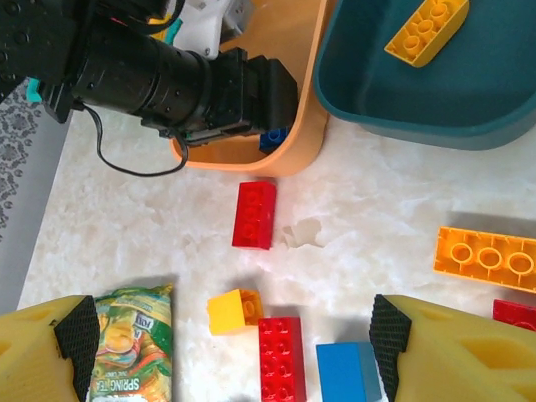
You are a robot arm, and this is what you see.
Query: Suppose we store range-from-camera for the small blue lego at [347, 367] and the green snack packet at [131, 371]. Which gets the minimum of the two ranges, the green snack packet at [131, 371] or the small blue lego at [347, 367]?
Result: the small blue lego
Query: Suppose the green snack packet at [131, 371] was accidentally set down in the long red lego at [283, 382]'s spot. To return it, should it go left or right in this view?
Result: left
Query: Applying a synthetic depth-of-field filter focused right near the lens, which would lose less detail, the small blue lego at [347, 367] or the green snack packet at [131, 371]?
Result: the small blue lego
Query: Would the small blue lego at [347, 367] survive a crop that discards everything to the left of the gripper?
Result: yes
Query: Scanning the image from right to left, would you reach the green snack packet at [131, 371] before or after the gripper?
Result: after
